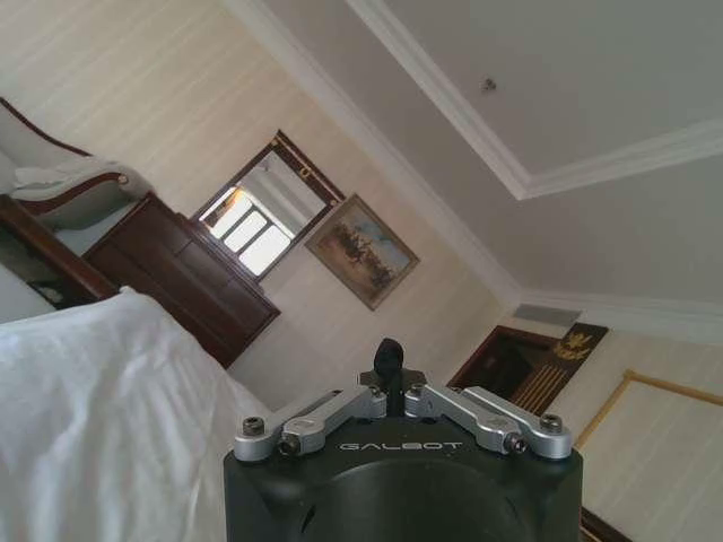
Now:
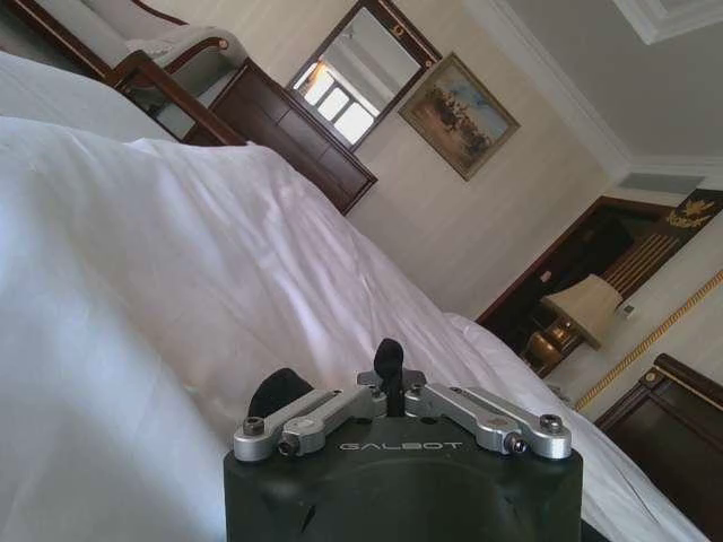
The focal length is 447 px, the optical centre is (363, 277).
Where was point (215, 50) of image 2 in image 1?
[113, 184]
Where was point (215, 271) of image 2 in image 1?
out of view
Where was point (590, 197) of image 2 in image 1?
[488, 325]
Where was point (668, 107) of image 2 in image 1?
[543, 251]
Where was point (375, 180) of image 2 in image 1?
[279, 312]
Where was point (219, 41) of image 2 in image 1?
[119, 176]
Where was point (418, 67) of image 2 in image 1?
[324, 205]
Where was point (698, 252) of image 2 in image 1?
[584, 384]
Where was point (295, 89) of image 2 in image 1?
[200, 221]
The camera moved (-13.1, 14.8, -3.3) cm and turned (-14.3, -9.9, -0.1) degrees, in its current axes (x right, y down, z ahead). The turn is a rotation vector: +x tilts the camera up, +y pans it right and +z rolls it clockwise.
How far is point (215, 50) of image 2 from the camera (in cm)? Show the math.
In image 1: (113, 184)
Lens distortion: small
Corrected for the turn = (113, 184) rotated by (14.3, 9.9, 0.1) degrees = (191, 71)
Shift in x = 191 − 215 = -24 px
Pixels from centre = 191 − 363 = -172 px
Depth = (focal length × move right − pixels from centre × move ahead) / shift = (447 × (-13.1) − (-172) × (-3.3)) / (-24) = (-5855.7 − 567.6) / (-24) = -6423.3 / (-24) = 267.6 cm
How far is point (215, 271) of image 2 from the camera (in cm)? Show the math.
In image 1: out of view, so can't triangulate
Estimated depth ≈ 33.1 cm
